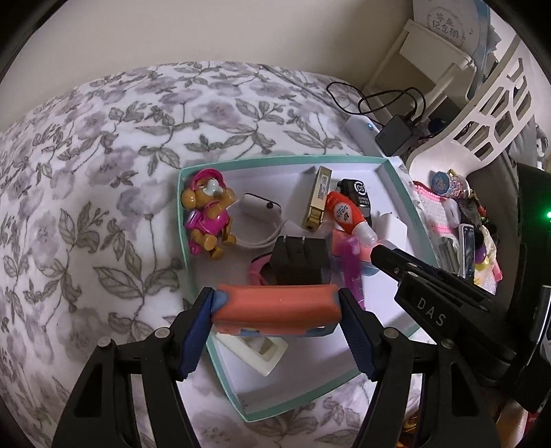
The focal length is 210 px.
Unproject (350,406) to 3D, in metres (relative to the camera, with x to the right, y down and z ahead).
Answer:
(0.082, 0.182, 0.162)

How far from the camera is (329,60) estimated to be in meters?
0.377

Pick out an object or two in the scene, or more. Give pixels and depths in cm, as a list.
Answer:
- orange block (276, 303): 10.3 cm

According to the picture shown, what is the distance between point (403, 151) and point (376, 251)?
0.223 m

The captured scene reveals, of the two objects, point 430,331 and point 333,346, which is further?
point 333,346

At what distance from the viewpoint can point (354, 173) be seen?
0.276m

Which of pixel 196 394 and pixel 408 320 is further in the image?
pixel 408 320

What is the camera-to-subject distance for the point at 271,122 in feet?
0.902

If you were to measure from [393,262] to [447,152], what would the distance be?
0.396 m

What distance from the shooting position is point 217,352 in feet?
0.501

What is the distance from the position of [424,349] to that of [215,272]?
0.165 metres

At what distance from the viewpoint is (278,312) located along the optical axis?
0.101 meters

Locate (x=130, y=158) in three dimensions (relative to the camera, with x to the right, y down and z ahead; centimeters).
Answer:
(-17.2, -9.4, 19.8)

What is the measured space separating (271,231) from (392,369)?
16.8 centimetres

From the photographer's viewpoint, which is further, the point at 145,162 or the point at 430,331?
the point at 145,162

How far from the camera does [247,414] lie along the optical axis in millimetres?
129

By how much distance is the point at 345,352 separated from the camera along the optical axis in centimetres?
18.3

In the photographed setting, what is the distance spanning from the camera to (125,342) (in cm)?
13.6
